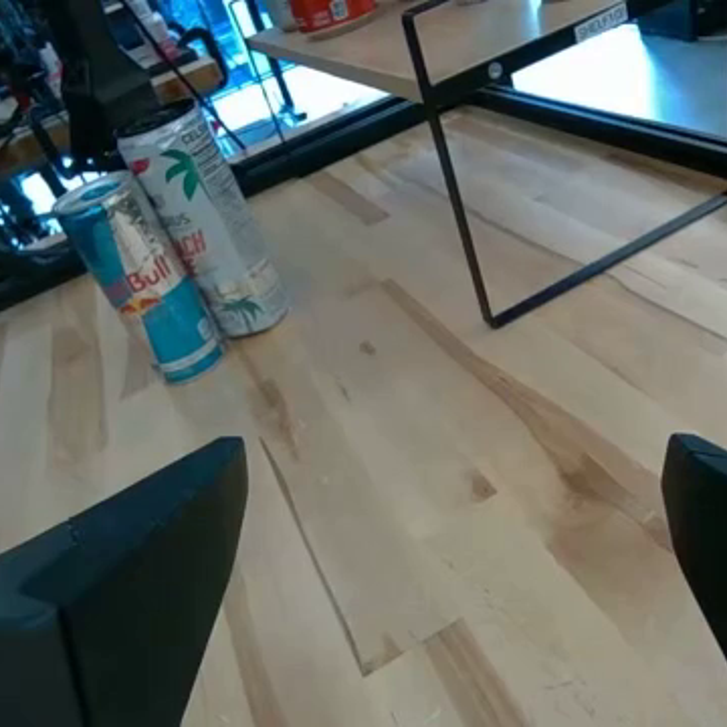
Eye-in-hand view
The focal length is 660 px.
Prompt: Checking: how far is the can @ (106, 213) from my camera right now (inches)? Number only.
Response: 15.4

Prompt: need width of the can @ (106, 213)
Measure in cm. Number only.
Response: 5.0

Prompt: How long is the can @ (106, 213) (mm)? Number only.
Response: 140

